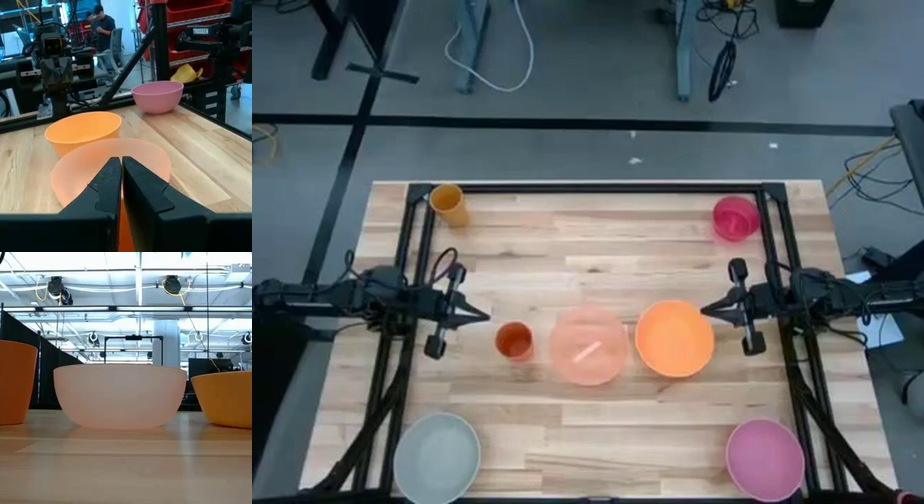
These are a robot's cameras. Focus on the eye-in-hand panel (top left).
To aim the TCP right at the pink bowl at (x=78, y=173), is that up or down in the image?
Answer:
down
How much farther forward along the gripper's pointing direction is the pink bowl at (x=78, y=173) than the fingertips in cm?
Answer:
24.1 cm
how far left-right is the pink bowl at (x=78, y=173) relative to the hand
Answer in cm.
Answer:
left 5.0 cm
